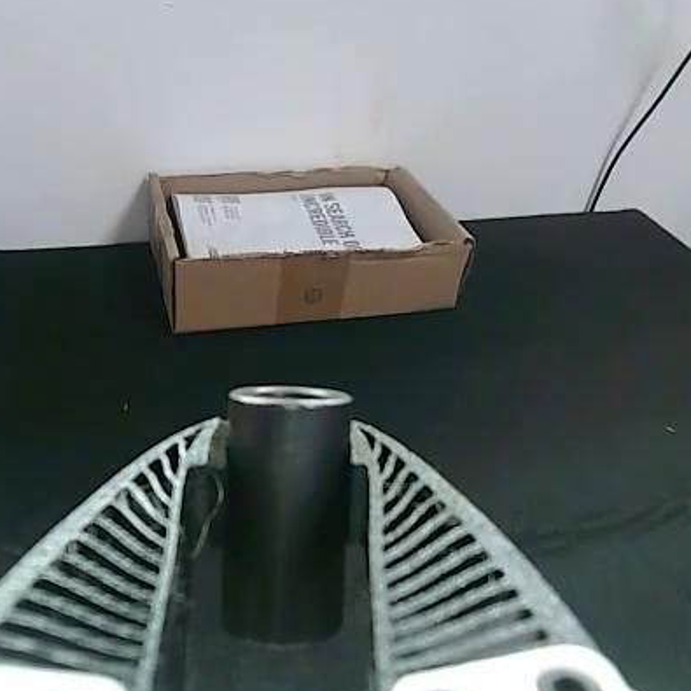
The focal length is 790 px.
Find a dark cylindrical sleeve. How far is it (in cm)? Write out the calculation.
Location: (286, 515)
Endpoints: (225, 511), (349, 518)
Size in the image = √((349 − 225)² + (518 − 511)²) = 124 px
Real size ≈ 2.0 cm
Depth = focal length × real size ÷ size in the image = 790 × 2.0 ÷ 124 = 12.7 cm
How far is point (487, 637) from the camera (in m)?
0.087
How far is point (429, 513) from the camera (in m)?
0.108
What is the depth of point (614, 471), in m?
0.412
